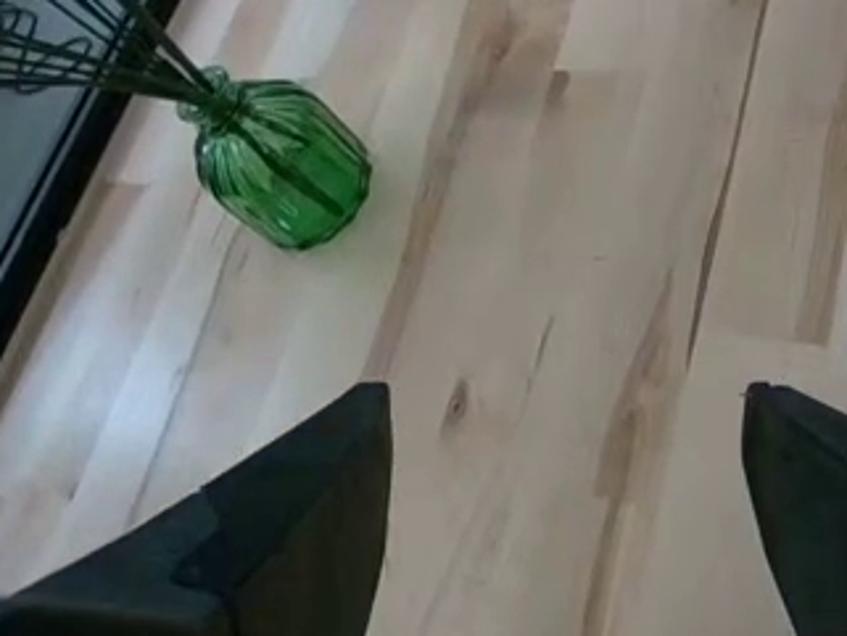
Q: lateral delta fingertips to the green vase @ x=283, y=157
Report lengths in meters. Reply in plain English.
A: Measured left/right from the fingertips, the green vase @ x=283, y=157 sits 0.100 m left.
Q: how far ahead of the gripper tips is the green vase @ x=283, y=157 along its axis
Report lengths in meters. Reply in plain English.
A: In the pointing direction, the distance still to close between the jaws and the green vase @ x=283, y=157 is 0.260 m.
